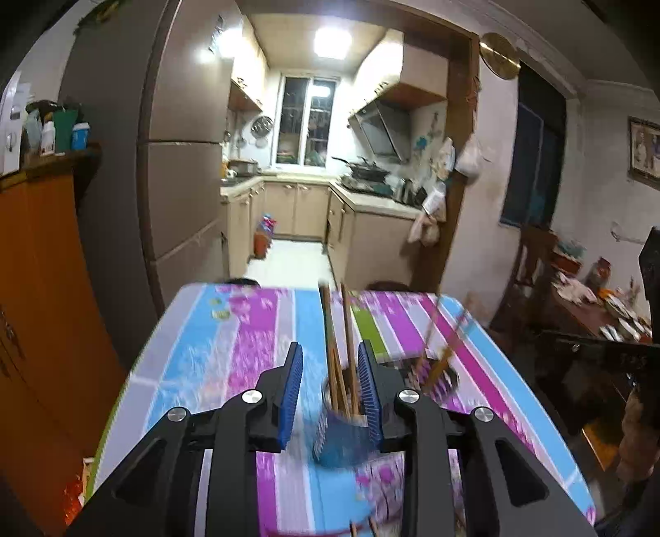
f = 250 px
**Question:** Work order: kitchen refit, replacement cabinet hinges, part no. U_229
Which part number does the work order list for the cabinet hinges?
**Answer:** The work order lists part number U_229 for the hinges.

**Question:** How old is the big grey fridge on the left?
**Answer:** Can't tell from a photo.

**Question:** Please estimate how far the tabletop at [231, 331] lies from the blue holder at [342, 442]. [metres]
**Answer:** Best guess: 0.333 meters.

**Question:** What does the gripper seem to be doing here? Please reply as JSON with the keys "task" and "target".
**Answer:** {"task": "reaching toward or handling sticks at a table", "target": "thin brown sticks in a container"}

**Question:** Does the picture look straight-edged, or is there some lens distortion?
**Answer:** There is clear wide-angle distortion, with lines bending and tilting toward the sides.

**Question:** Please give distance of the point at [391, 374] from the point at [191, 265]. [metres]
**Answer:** The distance is about 0.958 meters.

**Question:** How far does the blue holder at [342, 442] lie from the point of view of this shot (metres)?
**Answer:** Its depth is about 0.221 meters.

